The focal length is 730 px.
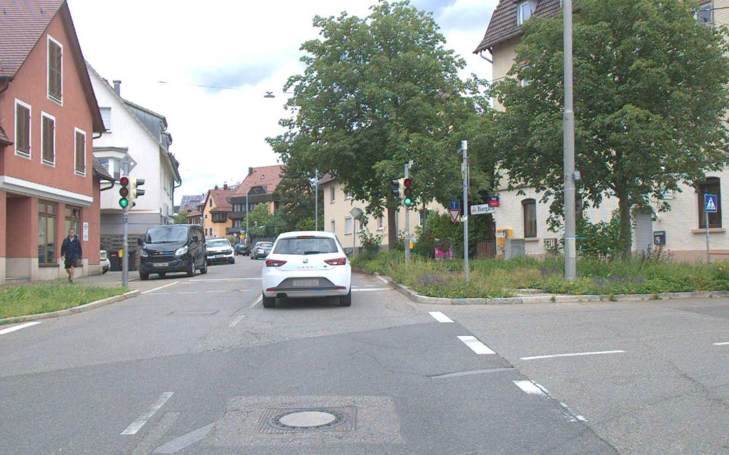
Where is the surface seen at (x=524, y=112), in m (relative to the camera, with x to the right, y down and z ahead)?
(4.62, -3.18, 21.14)

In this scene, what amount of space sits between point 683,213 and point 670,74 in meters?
11.0

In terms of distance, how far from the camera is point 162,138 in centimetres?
4710

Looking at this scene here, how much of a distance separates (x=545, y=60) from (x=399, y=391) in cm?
1520

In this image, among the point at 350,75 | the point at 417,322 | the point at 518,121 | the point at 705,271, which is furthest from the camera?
the point at 350,75

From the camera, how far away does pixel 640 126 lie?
667 inches

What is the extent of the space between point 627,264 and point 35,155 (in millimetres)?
18597

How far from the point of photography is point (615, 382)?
6984 mm

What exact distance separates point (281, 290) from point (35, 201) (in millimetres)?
14771

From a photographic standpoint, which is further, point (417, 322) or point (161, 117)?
point (161, 117)

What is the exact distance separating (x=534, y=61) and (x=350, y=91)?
401 inches

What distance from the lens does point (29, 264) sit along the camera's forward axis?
2415 cm

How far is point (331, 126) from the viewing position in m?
29.5

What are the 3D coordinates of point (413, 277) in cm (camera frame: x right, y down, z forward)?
(114, 110, 1690)

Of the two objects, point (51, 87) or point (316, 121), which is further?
point (316, 121)

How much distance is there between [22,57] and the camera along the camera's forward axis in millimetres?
22738

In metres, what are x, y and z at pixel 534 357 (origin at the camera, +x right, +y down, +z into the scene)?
(1.94, 1.42, 8.31)

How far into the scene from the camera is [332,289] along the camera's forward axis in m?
13.3

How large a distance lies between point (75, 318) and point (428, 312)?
20.8ft

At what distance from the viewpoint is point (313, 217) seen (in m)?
75.2

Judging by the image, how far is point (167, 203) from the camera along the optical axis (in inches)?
1915

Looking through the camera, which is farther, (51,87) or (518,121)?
(51,87)

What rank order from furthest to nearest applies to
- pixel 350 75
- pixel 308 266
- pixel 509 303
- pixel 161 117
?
pixel 161 117 > pixel 350 75 > pixel 509 303 > pixel 308 266
